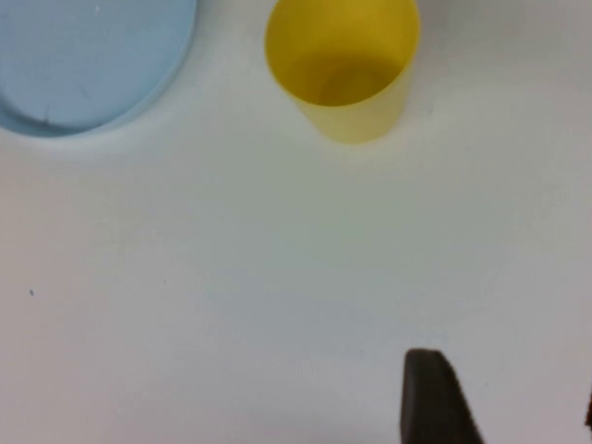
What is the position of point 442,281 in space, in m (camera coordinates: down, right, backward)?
(0.036, 0.087, -0.350)

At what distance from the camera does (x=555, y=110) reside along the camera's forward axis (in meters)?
0.355

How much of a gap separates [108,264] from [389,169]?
0.197 m

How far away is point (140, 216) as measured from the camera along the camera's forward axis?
0.394 meters

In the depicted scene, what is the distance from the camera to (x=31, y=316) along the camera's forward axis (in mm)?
397

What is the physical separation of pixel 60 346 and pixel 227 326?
0.384 feet

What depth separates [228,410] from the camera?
1.180 ft

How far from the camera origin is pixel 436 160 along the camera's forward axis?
0.363 m

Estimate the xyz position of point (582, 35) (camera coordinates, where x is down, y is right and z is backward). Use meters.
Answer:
(-0.114, 0.174, -0.361)

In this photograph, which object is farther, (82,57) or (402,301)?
(82,57)

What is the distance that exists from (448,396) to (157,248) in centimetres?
31.8

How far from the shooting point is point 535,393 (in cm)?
32.9

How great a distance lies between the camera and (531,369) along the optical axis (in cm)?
33.2

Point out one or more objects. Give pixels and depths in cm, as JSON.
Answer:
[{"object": "plate", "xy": [84, 49], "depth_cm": 42.2}, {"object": "cup", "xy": [343, 69], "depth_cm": 37.6}]

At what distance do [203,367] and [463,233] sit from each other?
181 millimetres

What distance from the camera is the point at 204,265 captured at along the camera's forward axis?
0.379m
